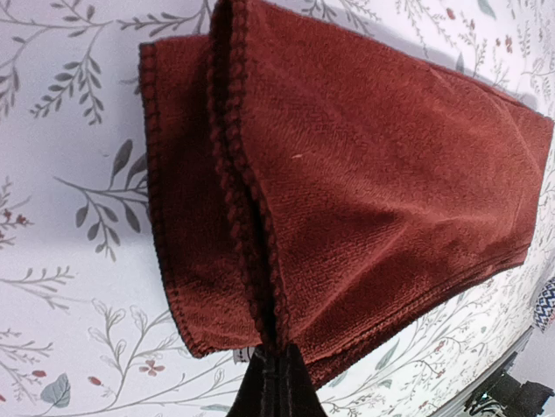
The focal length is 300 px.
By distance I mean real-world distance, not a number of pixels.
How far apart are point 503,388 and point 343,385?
537 millimetres

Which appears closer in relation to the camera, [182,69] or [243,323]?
[182,69]

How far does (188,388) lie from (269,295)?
9.5cm

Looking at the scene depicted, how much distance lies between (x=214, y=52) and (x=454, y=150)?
0.14m

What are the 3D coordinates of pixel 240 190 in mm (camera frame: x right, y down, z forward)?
(-12, -6, 94)

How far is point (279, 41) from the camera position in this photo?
0.302 ft

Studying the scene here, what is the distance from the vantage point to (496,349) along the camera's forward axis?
38.3 cm

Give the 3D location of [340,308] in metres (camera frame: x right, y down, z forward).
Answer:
(0.028, 0.044, 0.124)

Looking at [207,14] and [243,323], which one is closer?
[207,14]

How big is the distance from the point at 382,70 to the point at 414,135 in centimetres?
3.6

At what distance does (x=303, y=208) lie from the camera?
0.11 meters

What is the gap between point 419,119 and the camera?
0.13m

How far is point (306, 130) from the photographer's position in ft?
0.34

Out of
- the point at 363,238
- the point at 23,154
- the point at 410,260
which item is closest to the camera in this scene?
the point at 23,154

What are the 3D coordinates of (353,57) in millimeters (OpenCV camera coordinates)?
(30, -60, 106)

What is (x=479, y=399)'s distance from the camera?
42.6cm

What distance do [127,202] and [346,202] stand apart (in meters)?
0.09

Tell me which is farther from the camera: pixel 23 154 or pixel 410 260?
pixel 410 260

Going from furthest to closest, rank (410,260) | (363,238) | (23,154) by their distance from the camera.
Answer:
(410,260), (363,238), (23,154)

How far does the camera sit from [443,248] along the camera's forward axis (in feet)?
0.53

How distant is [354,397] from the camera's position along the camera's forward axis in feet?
0.69

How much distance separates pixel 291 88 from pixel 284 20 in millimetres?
26

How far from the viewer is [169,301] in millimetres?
114
